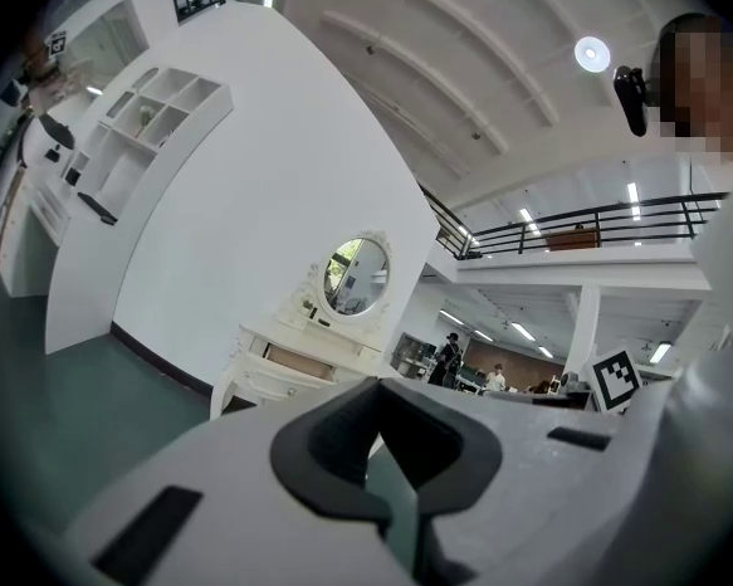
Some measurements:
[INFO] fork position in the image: Not in this picture
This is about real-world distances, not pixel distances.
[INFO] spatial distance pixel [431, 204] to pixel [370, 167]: 2.94 m
